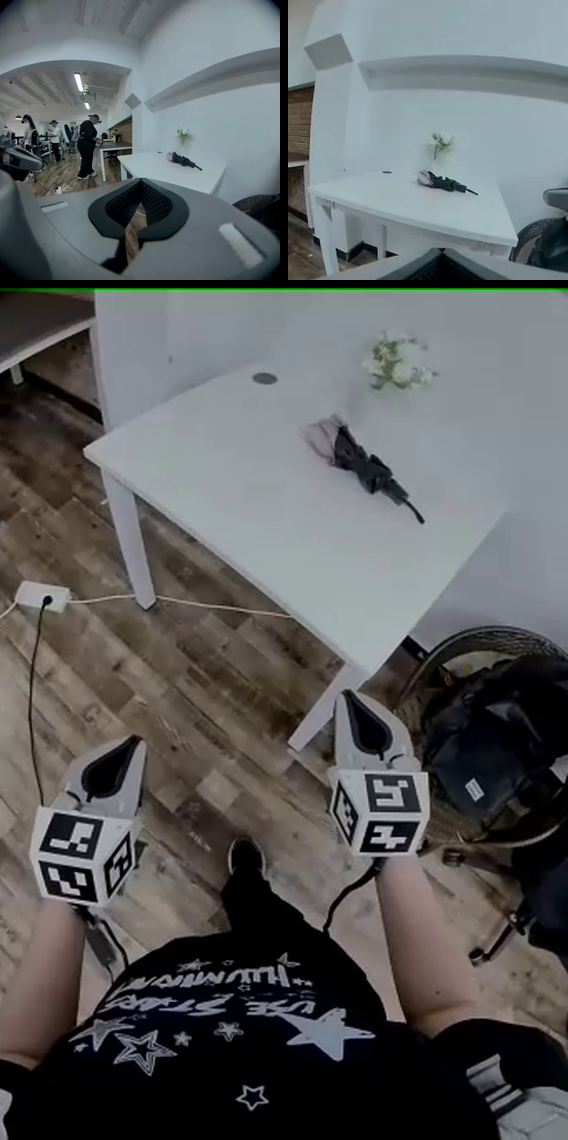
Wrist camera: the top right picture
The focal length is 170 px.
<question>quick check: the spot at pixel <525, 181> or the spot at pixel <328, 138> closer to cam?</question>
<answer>the spot at pixel <525, 181></answer>
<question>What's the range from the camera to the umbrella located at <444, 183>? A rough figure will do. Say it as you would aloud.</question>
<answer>seven hundred ninety-one millimetres</answer>
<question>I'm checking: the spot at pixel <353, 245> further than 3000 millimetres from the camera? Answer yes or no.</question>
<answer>no</answer>
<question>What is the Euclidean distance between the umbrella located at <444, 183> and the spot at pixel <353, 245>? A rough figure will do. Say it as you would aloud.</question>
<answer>one thousand twenty-seven millimetres</answer>
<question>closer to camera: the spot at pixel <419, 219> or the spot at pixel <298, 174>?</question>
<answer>the spot at pixel <419, 219></answer>
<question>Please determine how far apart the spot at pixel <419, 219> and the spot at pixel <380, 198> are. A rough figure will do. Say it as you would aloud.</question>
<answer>two hundred eight millimetres</answer>
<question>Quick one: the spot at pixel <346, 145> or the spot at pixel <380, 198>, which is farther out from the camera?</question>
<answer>the spot at pixel <346, 145></answer>
